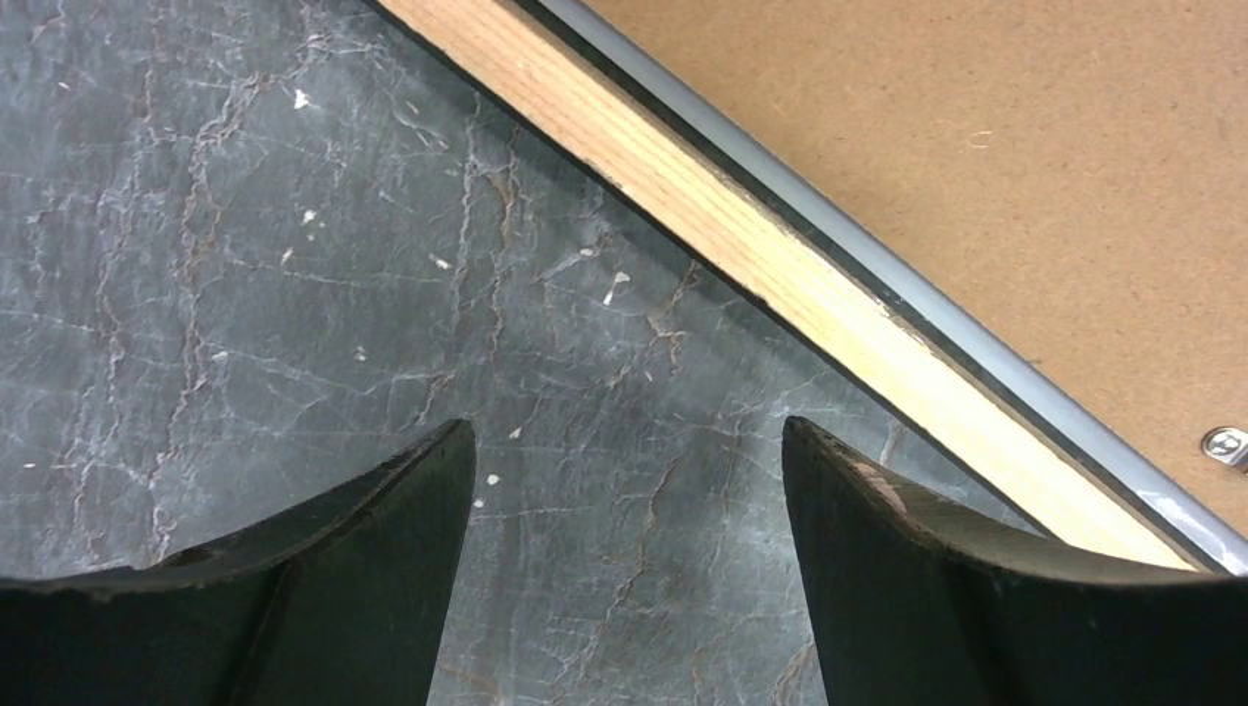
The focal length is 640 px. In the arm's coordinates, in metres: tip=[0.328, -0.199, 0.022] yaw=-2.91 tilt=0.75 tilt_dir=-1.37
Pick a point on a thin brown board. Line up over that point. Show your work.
Thin brown board: pixel (487, 36)
Where the gripper would land: (625, 421)
Gap right in the image ≈ -0.026 m
Gap up in the image ≈ 0.084 m
Image right, in the arm's axes = (cos(yaw), sin(yaw)) = (cos(-2.91), sin(-2.91)) = (-0.973, -0.230)
Image up, in the arm's axes = (-sin(yaw), cos(yaw)) = (0.230, -0.973)
Move = gap right × image right + gap up × image up = -0.026 × (-0.973, -0.230) + 0.084 × (0.230, -0.973) = (0.045, -0.076) m
New position = tip + move = (0.328, -0.199) + (0.045, -0.076) = (0.373, -0.275) m
Length of the move = √(0.045² + (-0.076)²) = 0.088 m
Lined up to begin with (within 0.02 m)? 0.088 ≥ 0.02, so no
